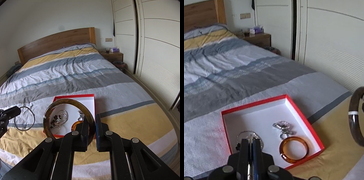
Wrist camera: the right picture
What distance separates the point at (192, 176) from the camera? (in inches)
Around 8.6 in.
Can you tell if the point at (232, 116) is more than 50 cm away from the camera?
No.
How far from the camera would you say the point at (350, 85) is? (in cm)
Around 108.8 cm.
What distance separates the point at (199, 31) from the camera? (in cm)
Around 122.2 cm.
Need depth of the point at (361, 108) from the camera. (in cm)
Around 43.6 cm.
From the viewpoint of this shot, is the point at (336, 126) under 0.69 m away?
Yes.
